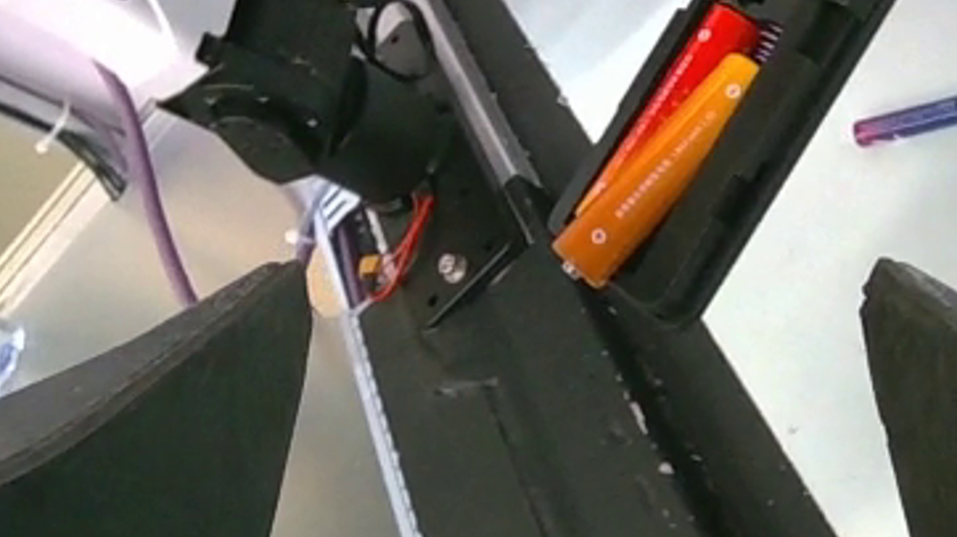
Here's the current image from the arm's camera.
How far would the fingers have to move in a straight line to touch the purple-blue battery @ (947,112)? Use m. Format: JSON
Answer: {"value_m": 0.252}
